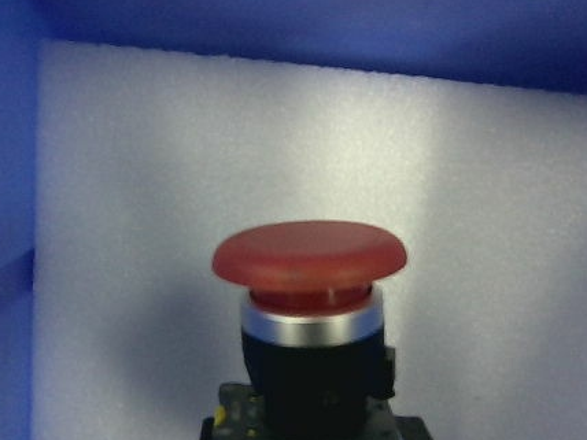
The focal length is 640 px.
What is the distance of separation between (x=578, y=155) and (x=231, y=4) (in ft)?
0.308

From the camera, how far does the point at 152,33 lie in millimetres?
151

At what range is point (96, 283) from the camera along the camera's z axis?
16.5 centimetres

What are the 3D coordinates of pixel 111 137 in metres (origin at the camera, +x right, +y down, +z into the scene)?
(-0.046, -0.021, 0.158)

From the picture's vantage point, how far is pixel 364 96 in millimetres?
159

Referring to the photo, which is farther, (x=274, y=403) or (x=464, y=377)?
(x=464, y=377)

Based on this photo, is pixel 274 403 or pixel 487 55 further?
pixel 487 55

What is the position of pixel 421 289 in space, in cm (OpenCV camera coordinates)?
(3.4, 1.8, 16.9)

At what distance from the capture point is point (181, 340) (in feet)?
0.555

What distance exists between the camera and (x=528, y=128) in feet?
0.532

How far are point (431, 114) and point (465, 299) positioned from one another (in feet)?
0.162

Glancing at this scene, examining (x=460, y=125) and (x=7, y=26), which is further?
(x=460, y=125)

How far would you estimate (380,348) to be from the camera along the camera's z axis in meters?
0.125

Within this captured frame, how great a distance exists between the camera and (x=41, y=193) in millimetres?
160

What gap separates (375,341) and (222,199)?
0.060 m

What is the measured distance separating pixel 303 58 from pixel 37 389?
113mm

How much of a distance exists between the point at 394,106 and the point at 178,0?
0.058 metres

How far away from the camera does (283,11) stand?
140mm

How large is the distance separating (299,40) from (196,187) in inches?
1.74

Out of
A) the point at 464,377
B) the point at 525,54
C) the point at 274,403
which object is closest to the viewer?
the point at 274,403

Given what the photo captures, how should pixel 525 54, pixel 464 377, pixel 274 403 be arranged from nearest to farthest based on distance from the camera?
pixel 274 403 < pixel 525 54 < pixel 464 377

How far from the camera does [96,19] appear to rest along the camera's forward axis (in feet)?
0.479

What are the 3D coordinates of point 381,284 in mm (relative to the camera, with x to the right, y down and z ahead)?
(23, 17, 169)
